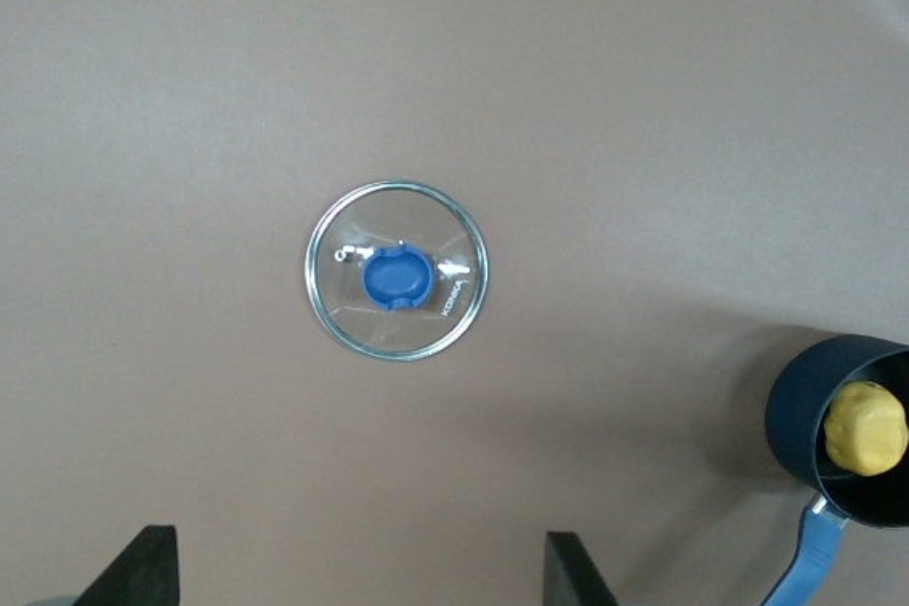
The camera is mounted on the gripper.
Q: To shift the view from the yellow potato toward the lid, should the camera pan left or right? Return JSON.
A: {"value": "left"}
Q: Scanning upward from the bottom edge of the image, which of the lid or the yellow potato do you hit last? Return JSON.
A: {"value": "the lid"}
Q: Which side of the yellow potato would you tap to send it away from the middle of the picture, left or right? Return JSON.
A: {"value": "left"}
